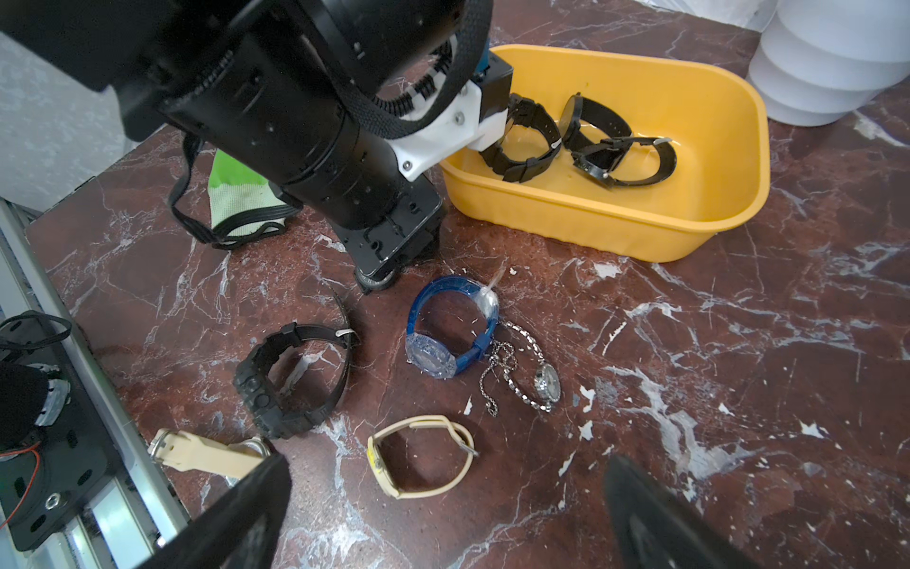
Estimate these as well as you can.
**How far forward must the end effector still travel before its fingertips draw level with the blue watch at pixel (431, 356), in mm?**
116 mm

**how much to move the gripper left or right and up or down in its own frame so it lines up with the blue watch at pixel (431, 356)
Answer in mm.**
left 11 mm, down 52 mm

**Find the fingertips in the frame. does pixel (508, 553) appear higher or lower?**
lower

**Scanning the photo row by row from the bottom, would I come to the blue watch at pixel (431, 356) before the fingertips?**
no

